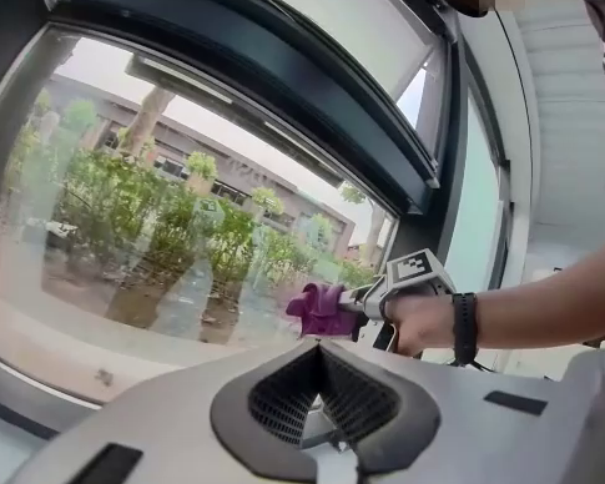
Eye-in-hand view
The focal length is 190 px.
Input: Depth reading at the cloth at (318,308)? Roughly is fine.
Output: 32 cm
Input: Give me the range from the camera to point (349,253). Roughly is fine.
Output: 42 cm
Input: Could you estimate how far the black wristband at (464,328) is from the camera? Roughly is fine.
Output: 14 cm
